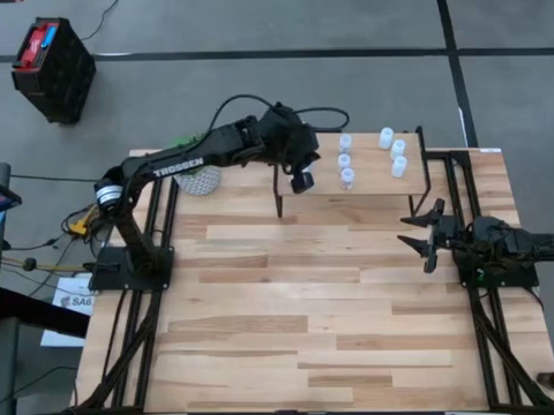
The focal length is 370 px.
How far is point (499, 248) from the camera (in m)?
0.819
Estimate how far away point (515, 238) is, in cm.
84.6
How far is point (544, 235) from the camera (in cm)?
85.0
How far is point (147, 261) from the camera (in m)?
0.916
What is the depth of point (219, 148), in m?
0.696
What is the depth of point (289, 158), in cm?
81.0
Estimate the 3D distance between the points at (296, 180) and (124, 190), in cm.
34.6
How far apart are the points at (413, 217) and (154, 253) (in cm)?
64.8
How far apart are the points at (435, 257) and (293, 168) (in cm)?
38.5
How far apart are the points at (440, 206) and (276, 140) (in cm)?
43.9
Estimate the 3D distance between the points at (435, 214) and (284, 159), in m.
0.395
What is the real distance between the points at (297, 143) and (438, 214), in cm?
38.9
